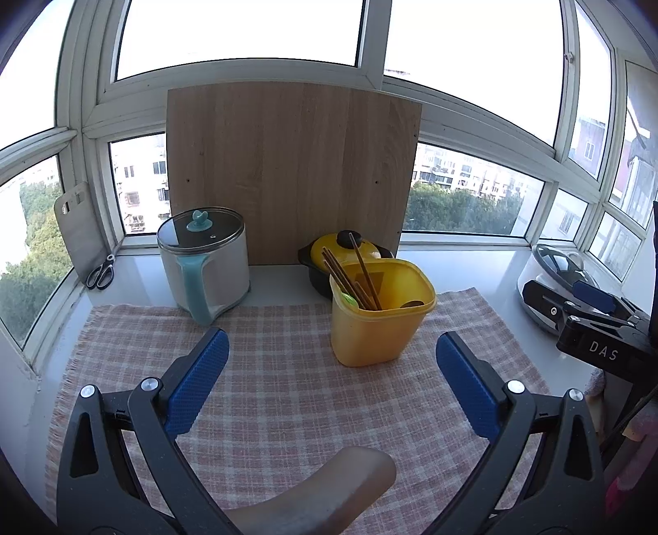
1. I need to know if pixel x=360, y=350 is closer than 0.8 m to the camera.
Yes
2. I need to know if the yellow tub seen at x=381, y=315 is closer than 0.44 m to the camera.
Yes
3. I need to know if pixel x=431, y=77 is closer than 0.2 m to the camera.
No
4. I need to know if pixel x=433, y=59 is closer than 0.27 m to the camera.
No
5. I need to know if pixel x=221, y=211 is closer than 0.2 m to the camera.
No
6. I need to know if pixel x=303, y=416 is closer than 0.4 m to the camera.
Yes
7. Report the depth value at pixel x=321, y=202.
I'd estimate 0.549 m.
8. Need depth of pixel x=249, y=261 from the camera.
0.582 m or so.
